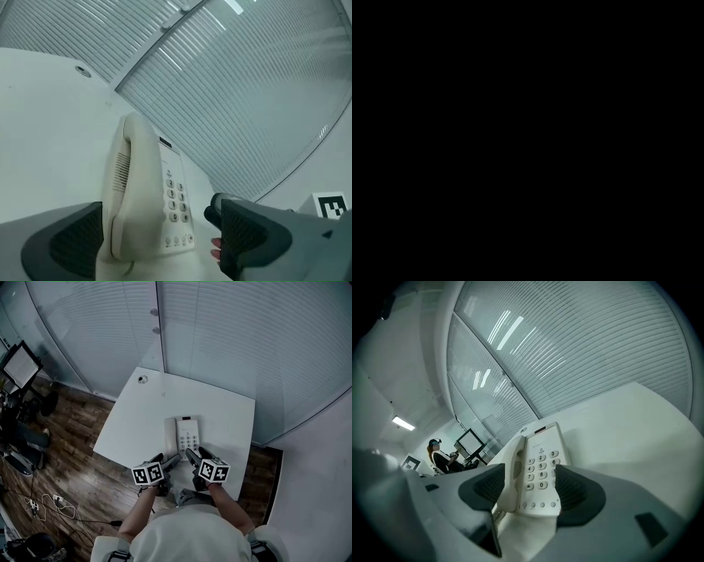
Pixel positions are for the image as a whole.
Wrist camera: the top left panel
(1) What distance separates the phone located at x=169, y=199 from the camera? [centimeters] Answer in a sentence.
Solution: The distance between the lens and the phone located at x=169, y=199 is 19 centimeters.
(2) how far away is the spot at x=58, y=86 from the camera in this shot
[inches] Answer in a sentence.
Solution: The distance between the lens and the spot at x=58, y=86 is 9 inches.
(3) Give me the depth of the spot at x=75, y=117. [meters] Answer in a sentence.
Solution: The spot at x=75, y=117 appears at a camera distance of 0.21 meters.
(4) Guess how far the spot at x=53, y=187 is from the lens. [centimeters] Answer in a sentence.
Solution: Relative to the camera, the spot at x=53, y=187 sits at a depth of 11 centimeters.
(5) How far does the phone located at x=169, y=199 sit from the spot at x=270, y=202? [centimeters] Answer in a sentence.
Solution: A straight line from the spot at x=270, y=202 to the phone located at x=169, y=199 would be 94 centimeters long.
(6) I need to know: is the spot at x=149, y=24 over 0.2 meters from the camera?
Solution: yes
